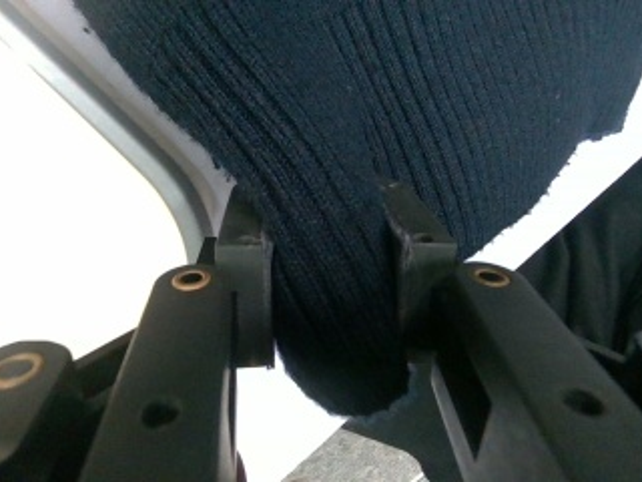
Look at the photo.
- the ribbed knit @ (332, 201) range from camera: 94 millimeters
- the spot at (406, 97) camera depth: 120 millimeters
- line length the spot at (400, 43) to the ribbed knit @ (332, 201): 54 millimeters
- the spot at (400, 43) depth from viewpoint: 118 millimeters
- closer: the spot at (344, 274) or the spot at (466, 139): the spot at (344, 274)
